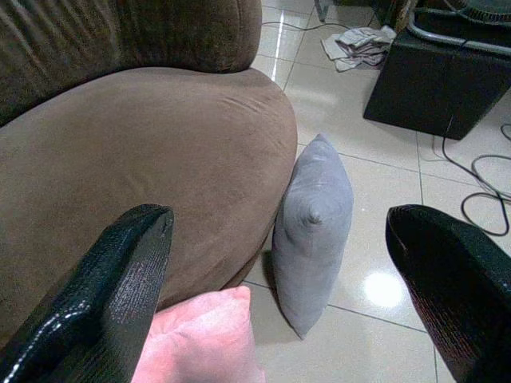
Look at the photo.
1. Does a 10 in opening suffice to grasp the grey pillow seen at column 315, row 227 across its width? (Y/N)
Y
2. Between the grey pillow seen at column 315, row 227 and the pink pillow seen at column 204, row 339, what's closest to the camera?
The pink pillow
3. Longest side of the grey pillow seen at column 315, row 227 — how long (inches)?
16.1 in
